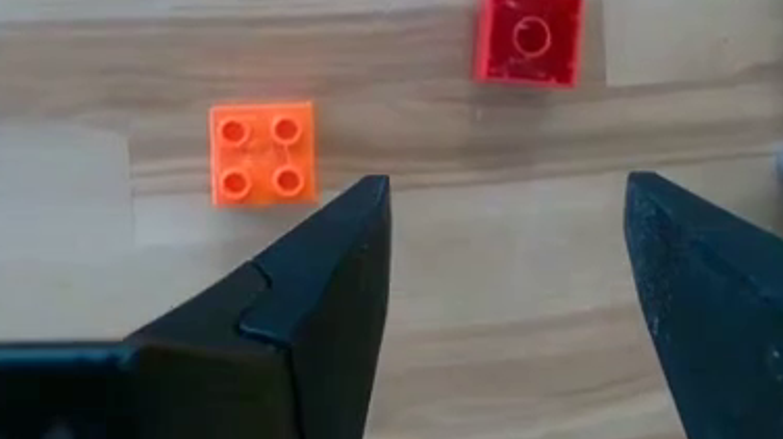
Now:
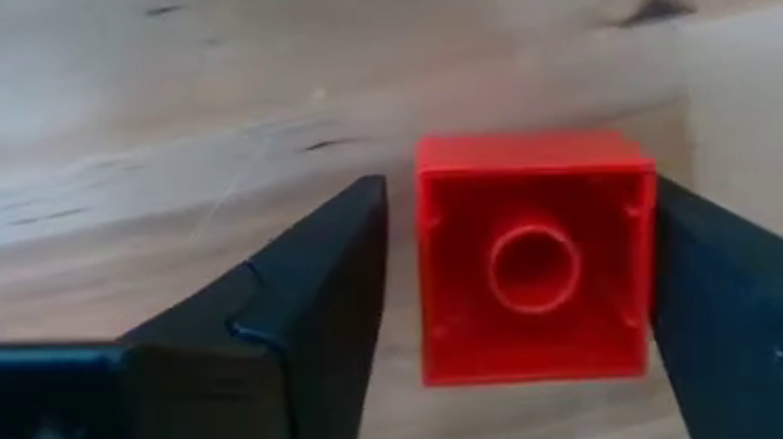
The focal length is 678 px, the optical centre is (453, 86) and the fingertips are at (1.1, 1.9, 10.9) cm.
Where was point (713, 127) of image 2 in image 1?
[616, 15]
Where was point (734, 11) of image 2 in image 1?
out of view
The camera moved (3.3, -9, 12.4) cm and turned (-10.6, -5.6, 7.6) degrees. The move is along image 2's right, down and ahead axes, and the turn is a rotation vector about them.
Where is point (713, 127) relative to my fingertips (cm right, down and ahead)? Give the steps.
In image 1: (616, 15)
Lens distortion: small
Corrected for the turn = (616, 15) rotated by (10.6, 5.6, -7.6) degrees = (676, -147)
Parallax in y = -147 − 127 = -274 px
Pixels from centre = -147 − 86 = -233 px
Depth = (focal length × move down − pixels from centre × move ahead) / parallax = (678 × (-9) − (-233) × 12.4) / (-274) = (-6102 − (-2889.2)) / (-274) = -3212.8 / (-274) = 11.7 cm
Right of the camera = (x − centre x) × depth / focal length = (713 − 453) × 11.7 / 678 = 4.5 cm
Down from the camera = (y − centre y) × depth / focal length = (127 − 86) × 11.7 / 678 = 0.7 cm
From the fingertips = (right, down, depth) − fingertips = (4.5, 0.7, 11.7) − (1.1, 1.9, 10.9) = (3.4, -1.2, 0.8) cm
Would the fingertips close on that exact spot? maybe
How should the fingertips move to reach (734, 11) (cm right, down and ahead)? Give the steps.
In image 1: out of view, so can't triangulate
Depth by eye ≈ 11.6 cm
Right of the camera = (x − centre x) × depth / focal length = (734 − 453) × 11.6 / 678 = 4.8 cm
Down from the camera = (y − centre y) × depth / focal length = (11 − 86) × 11.6 / 678 = -1.3 cm
From the fingertips = (right, down, depth) − fingertips = (4.8, -1.3, 11.6) − (1.1, 1.9, 10.9) = (3.7, -3.2, 0.7) cm
Would the fingertips close on that exact spot? no
